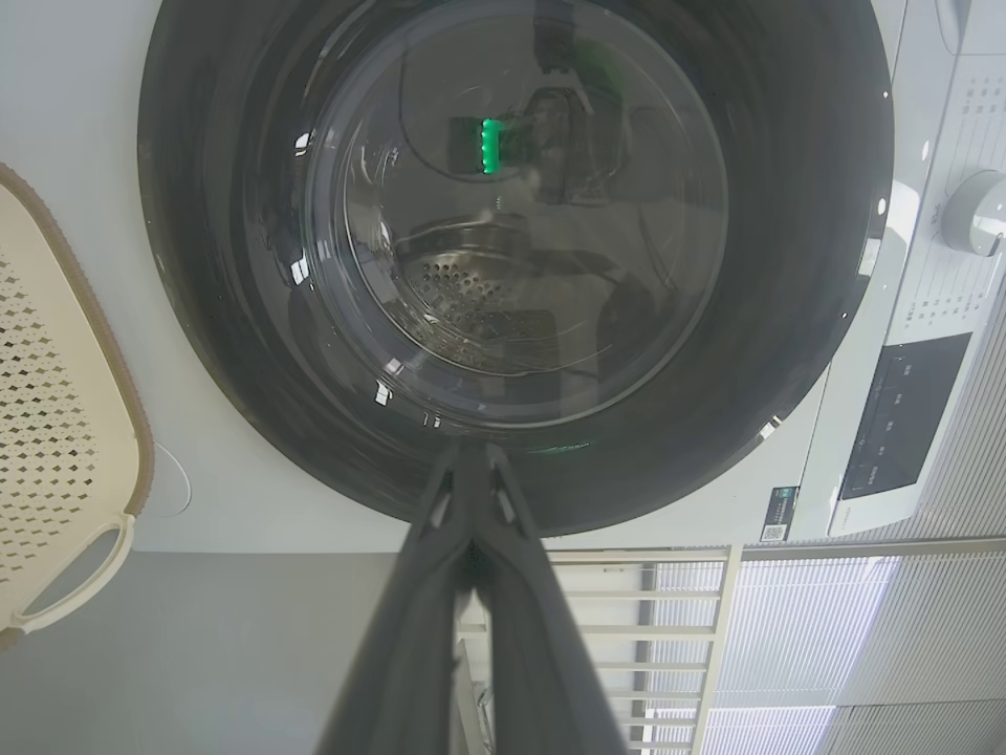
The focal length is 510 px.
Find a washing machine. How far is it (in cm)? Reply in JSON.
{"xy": [605, 234], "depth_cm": 37.4}
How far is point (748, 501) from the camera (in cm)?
47.7
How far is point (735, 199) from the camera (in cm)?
34.3
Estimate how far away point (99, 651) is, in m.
0.528
